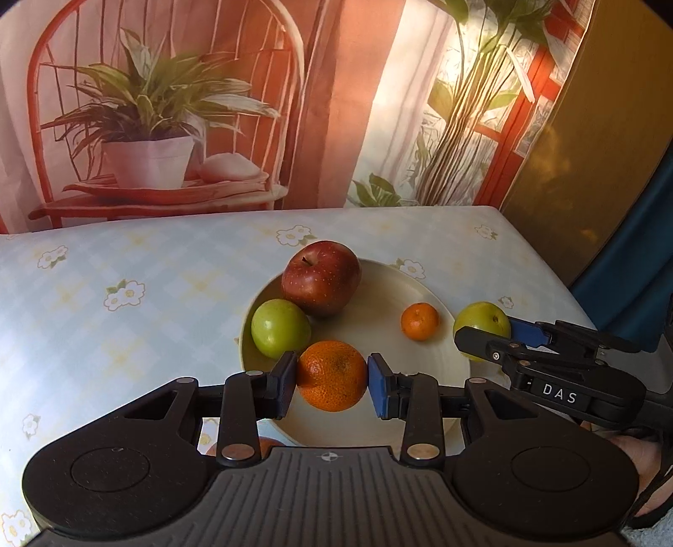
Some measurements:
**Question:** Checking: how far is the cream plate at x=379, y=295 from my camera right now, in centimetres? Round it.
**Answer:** 31 centimetres

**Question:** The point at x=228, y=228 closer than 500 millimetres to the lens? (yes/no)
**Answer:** yes

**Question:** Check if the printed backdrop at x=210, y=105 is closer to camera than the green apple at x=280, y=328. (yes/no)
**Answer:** no

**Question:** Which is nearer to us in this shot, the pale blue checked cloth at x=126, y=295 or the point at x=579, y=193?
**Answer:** the pale blue checked cloth at x=126, y=295

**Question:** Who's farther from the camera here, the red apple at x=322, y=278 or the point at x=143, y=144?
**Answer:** the point at x=143, y=144

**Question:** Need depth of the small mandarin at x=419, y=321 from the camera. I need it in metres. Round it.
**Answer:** 0.27 metres

